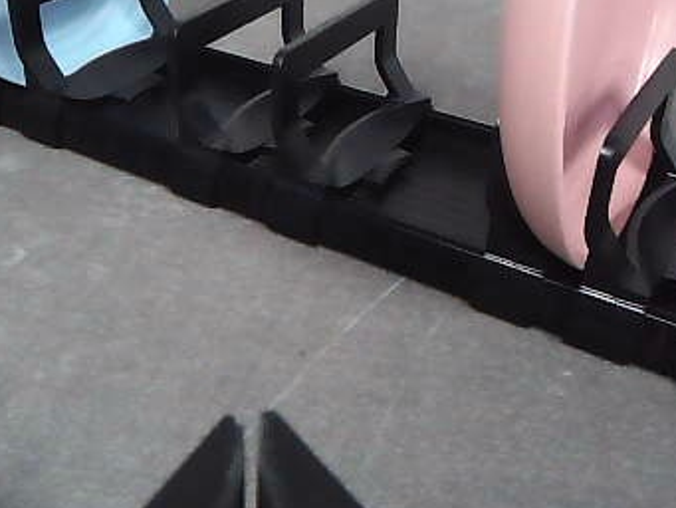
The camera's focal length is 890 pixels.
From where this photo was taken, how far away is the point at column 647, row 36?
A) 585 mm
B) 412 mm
B
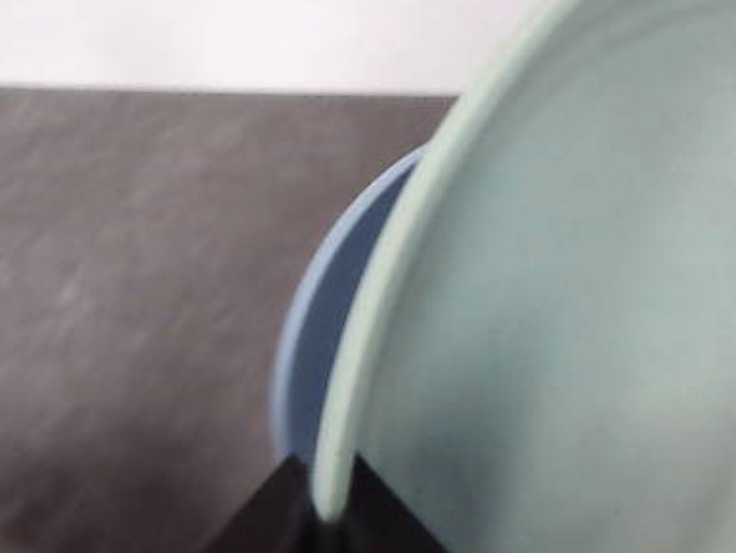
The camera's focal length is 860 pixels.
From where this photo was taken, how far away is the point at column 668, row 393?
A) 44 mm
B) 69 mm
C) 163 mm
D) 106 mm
C
